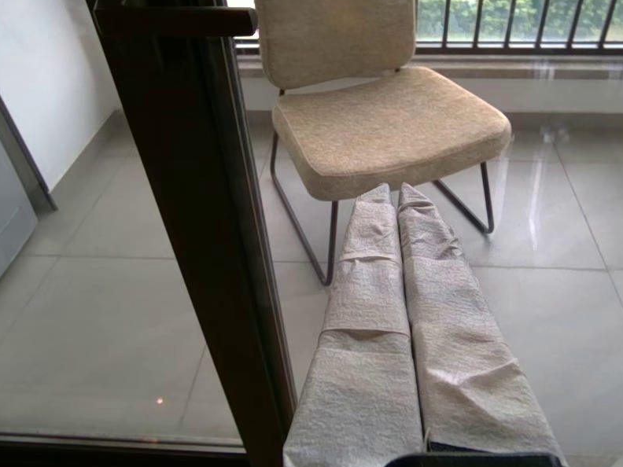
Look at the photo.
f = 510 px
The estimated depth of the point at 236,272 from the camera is 60.1 cm.
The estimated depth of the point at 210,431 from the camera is 117.8 cm.
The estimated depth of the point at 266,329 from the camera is 69.5 cm.
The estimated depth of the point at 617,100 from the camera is 187.4 cm.
